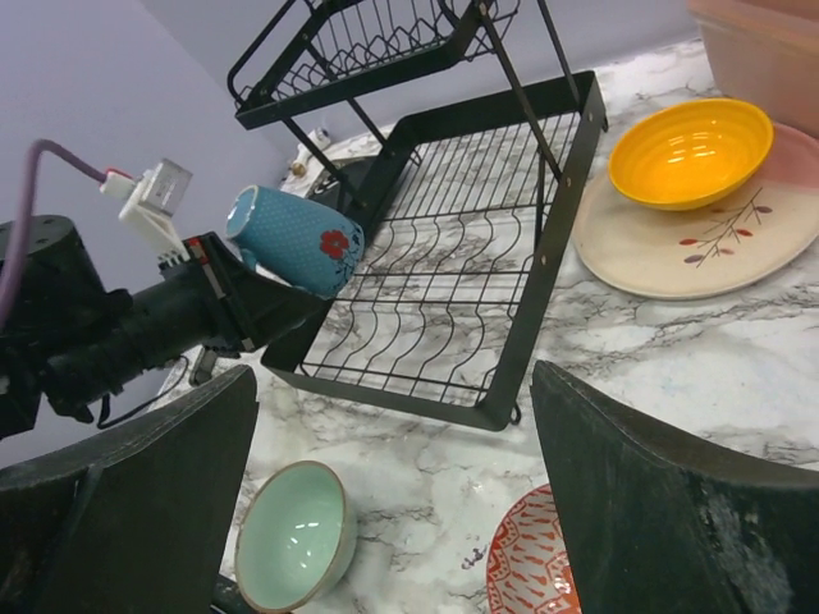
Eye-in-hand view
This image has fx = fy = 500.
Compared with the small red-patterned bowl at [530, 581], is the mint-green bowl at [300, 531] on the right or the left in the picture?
Left
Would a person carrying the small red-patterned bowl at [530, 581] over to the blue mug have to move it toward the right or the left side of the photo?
Left
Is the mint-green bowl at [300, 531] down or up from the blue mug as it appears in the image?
Down
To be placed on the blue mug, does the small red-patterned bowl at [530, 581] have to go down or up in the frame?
Up
